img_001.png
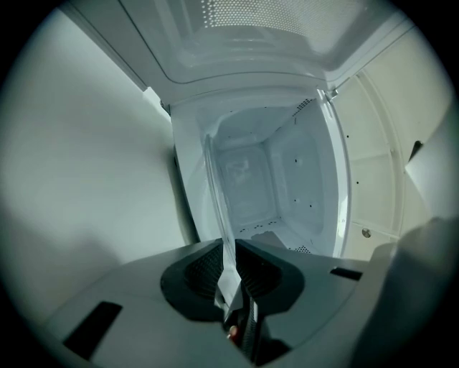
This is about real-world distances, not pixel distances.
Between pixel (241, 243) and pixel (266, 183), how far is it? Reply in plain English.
Roughly 32.1cm in a straight line.
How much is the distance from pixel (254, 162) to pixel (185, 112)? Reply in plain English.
Around 30.6cm.
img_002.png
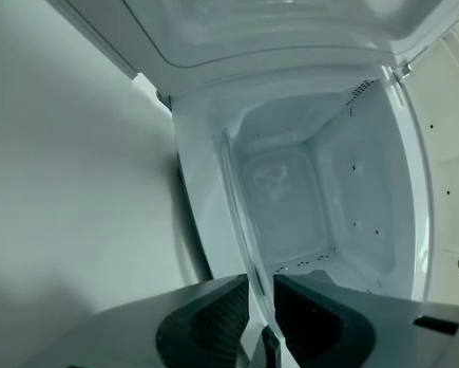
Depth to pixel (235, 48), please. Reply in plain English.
Depth: 7.9cm.
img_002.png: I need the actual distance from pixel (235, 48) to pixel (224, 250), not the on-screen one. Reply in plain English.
It comes to 14.3cm.
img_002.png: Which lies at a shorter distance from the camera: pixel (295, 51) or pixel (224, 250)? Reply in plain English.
Pixel (295, 51) is nearer.
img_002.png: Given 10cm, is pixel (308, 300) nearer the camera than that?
Yes
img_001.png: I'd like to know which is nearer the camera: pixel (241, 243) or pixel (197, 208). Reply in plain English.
Pixel (241, 243), by the look of it.
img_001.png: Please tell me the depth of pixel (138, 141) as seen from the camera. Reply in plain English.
Pixel (138, 141) sits about 8.0cm away.
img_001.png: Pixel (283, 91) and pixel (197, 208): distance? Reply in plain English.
17.8cm
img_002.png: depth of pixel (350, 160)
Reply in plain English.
21.4cm, roughly.
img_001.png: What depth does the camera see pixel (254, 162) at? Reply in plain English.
I'd say 37.8cm.
